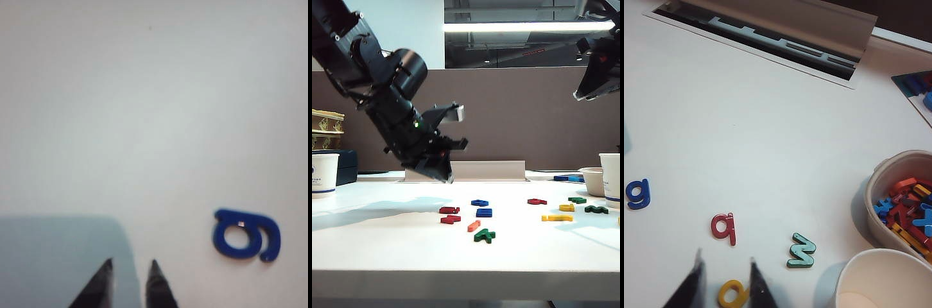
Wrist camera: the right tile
fingers to the yellow letter at pixel 734,293 forward along the approach axis ... 91 millimeters
vertical fingertip jog to the yellow letter at pixel 734,293 in wrist frame ... 155 millimeters down
